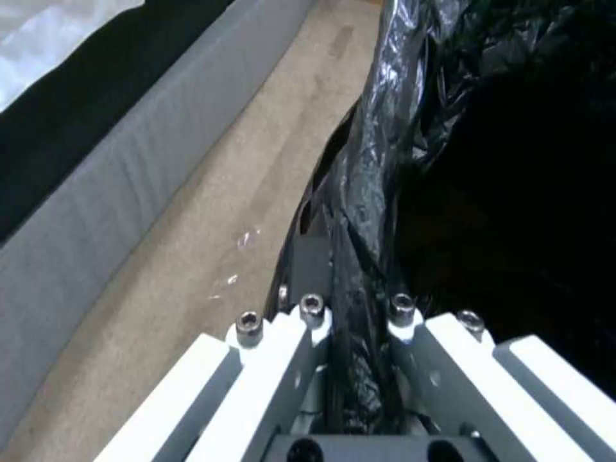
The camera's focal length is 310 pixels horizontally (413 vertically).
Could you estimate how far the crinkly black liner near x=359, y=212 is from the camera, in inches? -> 4.2 inches.
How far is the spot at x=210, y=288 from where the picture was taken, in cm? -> Approximately 55.5 centimetres.
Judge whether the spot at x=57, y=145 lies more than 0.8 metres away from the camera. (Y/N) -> N
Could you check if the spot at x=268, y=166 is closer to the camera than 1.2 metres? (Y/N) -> Y
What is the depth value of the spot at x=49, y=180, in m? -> About 0.389 metres.
